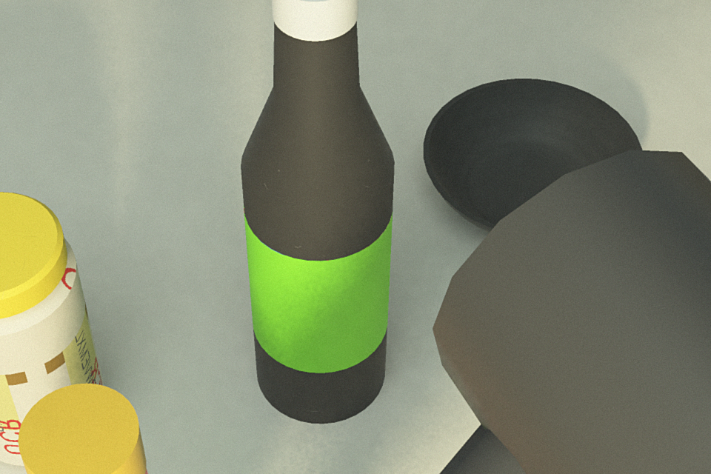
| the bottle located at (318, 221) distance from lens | 513 millimetres. |
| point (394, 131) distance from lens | 740 millimetres. |
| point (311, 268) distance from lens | 534 millimetres. |
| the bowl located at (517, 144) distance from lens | 727 millimetres. |
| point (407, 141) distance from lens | 735 millimetres. |
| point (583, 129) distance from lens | 719 millimetres. |
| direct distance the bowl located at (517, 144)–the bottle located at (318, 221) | 240 millimetres. |
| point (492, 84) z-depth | 721 millimetres. |
